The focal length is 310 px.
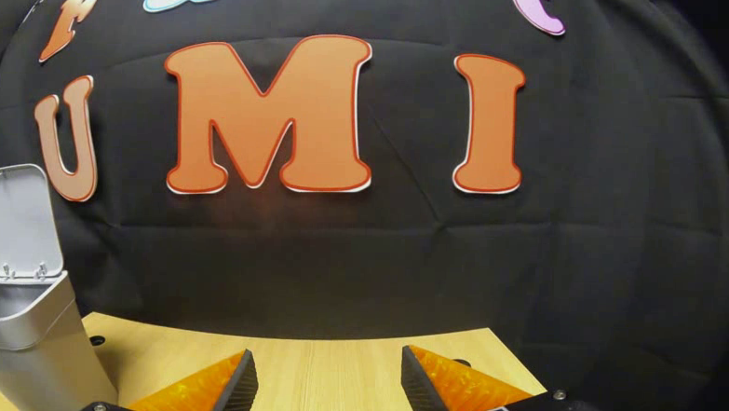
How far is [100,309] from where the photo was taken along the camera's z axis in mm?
488

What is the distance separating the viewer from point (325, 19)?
431mm

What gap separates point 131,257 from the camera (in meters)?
0.48

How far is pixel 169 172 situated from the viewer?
17.67 inches

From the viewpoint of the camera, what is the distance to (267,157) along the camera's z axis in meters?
0.47

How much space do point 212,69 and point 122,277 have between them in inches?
21.28

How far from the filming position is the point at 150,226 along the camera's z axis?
468mm

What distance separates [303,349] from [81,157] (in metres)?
0.68

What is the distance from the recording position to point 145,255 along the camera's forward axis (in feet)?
1.58

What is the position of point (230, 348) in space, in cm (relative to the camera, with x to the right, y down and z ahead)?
(-27.8, 34.8, 52.1)

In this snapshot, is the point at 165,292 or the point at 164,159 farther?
the point at 165,292

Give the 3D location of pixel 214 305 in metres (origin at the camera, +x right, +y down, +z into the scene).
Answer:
(-0.309, 0.237, 0.531)

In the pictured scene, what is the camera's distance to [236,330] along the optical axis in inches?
21.83

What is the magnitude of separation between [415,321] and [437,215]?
10.68 inches

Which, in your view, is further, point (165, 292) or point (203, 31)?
point (165, 292)

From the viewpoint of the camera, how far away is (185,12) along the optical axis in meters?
0.39

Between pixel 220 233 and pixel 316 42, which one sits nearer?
pixel 316 42

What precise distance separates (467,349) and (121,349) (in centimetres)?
78.5

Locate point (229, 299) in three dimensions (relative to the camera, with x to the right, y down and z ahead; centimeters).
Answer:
(-27.1, 21.8, 53.1)

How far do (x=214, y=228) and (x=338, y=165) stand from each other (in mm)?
259

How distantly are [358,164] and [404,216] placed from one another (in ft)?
0.43
